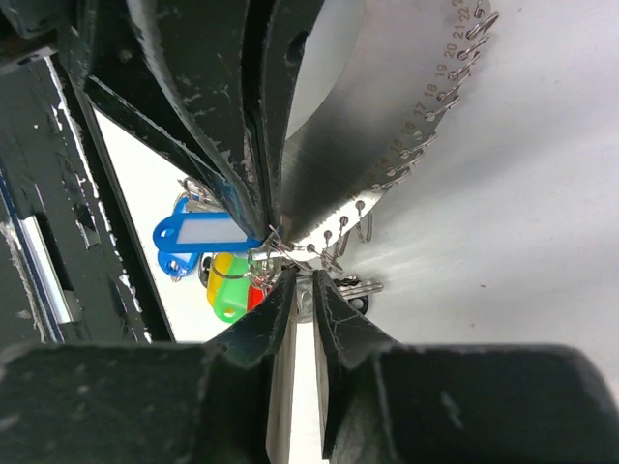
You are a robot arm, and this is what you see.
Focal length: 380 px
[request] Tell me the distance from the viewpoint to the point at (x=339, y=153). Give it in mm.
[reply] 187
[request] Estimate how far from the lens the point at (x=247, y=230) is. Give it in mm.
[reply] 146
[request] The point at (x=532, y=189) and the point at (x=329, y=279): which one is nearer to the camera?
[reply] point at (x=329, y=279)
[request] Taking 99mm as the threshold, is the point at (x=312, y=122) beyond it from the camera?
[reply] yes
[request] Along the viewing direction, how far away is the point at (x=355, y=186), in mm?
[reply] 172
[request] How far back from the lens is the point at (x=547, y=91), in mm?
[reply] 173
